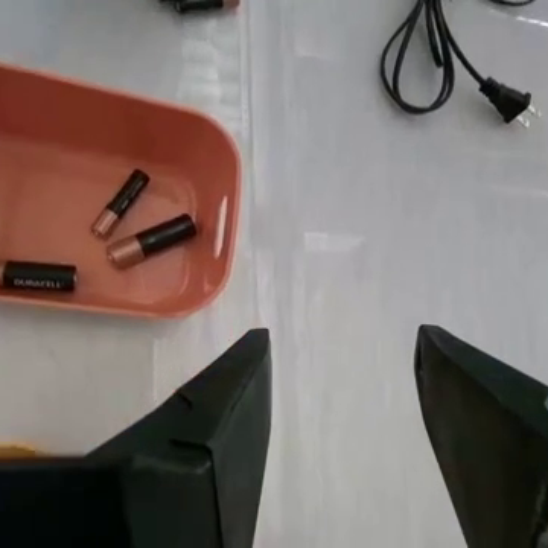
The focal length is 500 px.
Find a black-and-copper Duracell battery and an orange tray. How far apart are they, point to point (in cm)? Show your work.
Black-and-copper Duracell battery: at (162, 236), depth: about 26.8 cm
Orange tray: at (50, 136), depth: about 25.8 cm
Difference in the image plane: about 7.6 cm
Depth difference = 26.8 - 25.8 = 1.0 cm
Total distance = sqrt(difference in the image plane^2 + depth difference^2) = sqrt(7.6^2 + 1.0^2) = 7.7 cm
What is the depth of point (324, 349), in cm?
30.3
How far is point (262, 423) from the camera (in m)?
0.090
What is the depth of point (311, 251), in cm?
31.3
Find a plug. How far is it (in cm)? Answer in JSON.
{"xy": [510, 101], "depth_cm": 37.7}
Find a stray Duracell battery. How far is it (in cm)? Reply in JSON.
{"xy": [14, 274], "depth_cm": 23.9}
